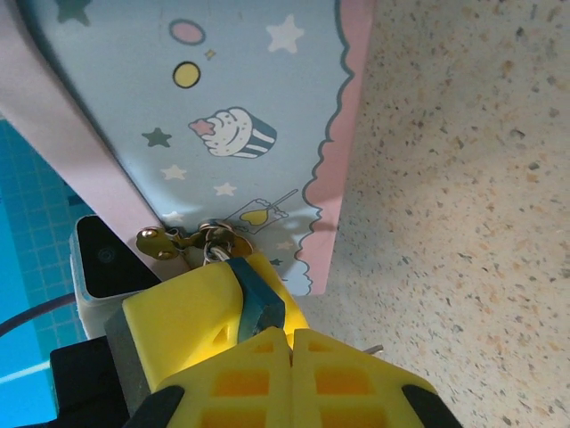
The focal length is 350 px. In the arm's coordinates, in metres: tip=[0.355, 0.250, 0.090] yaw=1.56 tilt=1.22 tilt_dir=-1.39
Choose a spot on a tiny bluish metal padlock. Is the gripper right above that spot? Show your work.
Tiny bluish metal padlock: pixel (254, 301)
Going straight down, the gripper lands at: (513, 270)
Error right in the picture ≈ -0.013 m
Error up in the picture ≈ 0.007 m, after correcting for the viewing angle (in raw pixels, the point is below the landing spot)
Picture right, in the arm's axes = (cos(yaw), sin(yaw)) = (cos(1.56), sin(1.56)) = (0.011, 1.000)
Picture up, in the arm's axes = (-sin(yaw), cos(yaw)) = (-1.000, 0.011)
Move = error right × picture right + error up × picture up = -0.013 × (0.011, 1.000) + 0.007 × (-1.000, 0.011) = (-0.007, -0.013) m
Target = tip + move = (0.355, 0.250) + (-0.007, -0.013) = (0.348, 0.237) m
Distance to move = √((-0.007)² + (-0.013)²) = 0.015 m
Lined up (within 0.02 m)? 0.015 < 0.02, so yes
